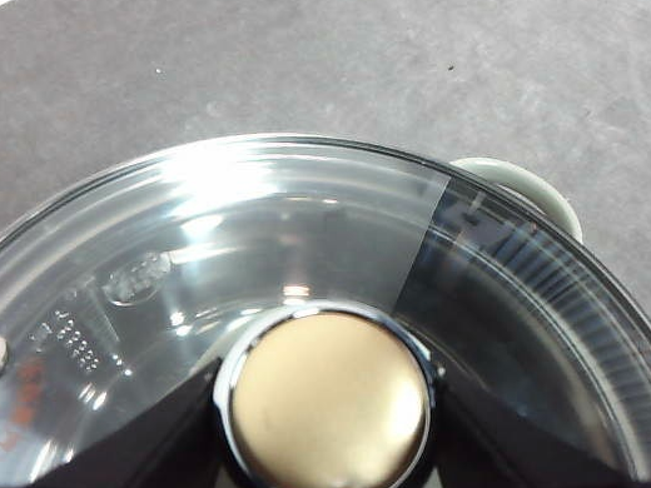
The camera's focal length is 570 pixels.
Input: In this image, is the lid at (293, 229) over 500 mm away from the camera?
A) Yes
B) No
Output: B
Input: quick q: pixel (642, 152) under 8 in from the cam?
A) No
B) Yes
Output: A
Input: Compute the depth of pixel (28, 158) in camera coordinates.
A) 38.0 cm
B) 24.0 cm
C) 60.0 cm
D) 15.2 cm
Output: A
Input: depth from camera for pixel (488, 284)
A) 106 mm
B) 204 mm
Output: B
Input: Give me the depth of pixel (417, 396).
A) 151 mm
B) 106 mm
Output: B
